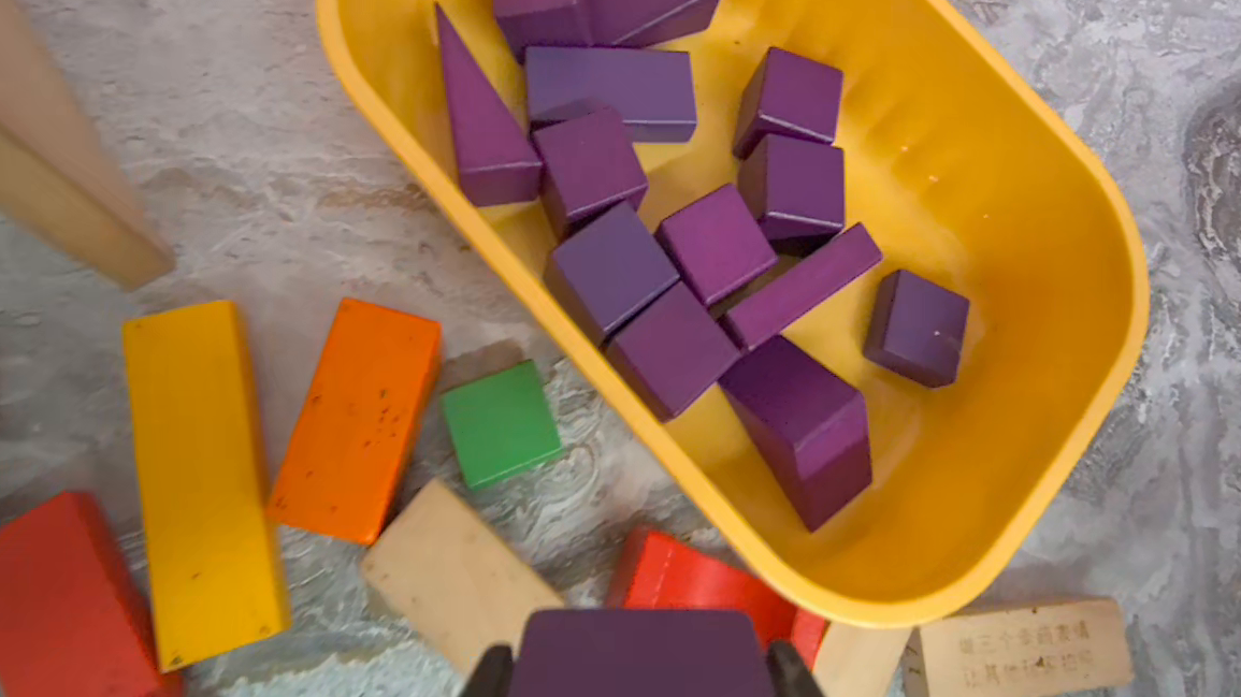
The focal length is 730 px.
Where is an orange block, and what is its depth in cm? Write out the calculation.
Location: (374, 378)
Edges: (305, 404), (413, 442)
Apparent span = sqrt((413 - 305)^2 + (442 - 404)^2) = 114 px
Actual span: about 3.1 cm
Distance = focal length * actual span / apparent span = 730 * 3.1 / 114 = 19.9 cm
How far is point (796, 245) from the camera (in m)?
0.256
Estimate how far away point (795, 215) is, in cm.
23.9
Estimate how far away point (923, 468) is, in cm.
24.1
